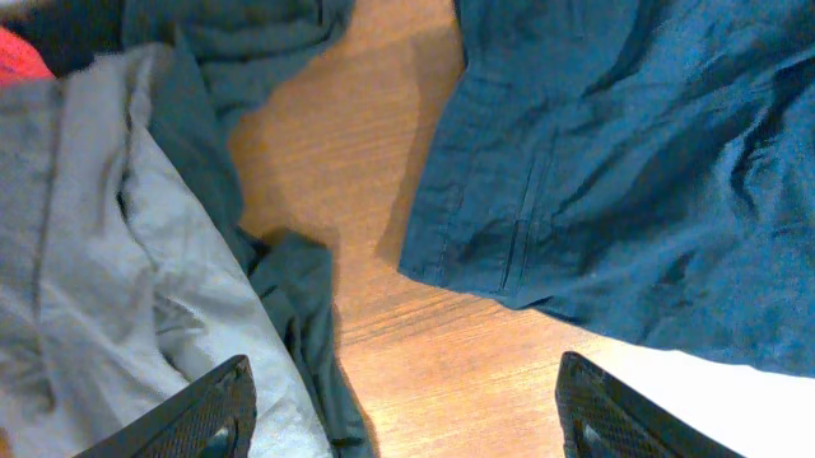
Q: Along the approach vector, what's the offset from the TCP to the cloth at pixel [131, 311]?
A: Counting only the direction the gripper points, the cloth at pixel [131, 311] is ahead of the jaw tips by 7.0 inches.
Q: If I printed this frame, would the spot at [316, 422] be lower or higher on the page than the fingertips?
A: The spot at [316, 422] is lower in the frame.
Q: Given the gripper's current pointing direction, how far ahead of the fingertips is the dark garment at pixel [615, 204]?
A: In the gripper's forward direction, the gap from the tips to the dark garment at pixel [615, 204] measures 10.9 inches.
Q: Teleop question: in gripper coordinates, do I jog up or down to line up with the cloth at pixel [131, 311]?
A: In the end effector's frame, the vertical direction toward the cloth at pixel [131, 311] is down.
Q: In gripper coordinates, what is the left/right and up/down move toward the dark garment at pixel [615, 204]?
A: The sideways and vertical offset from the gripper's axis to the dark garment at pixel [615, 204] is 7.4 inches to the right and 2.8 inches down.
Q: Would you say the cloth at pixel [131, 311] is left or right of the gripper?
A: Relative to my fingers, the cloth at pixel [131, 311] is on my left.
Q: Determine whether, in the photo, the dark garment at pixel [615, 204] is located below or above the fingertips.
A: In the photo, the dark garment at pixel [615, 204] is above the fingertips.
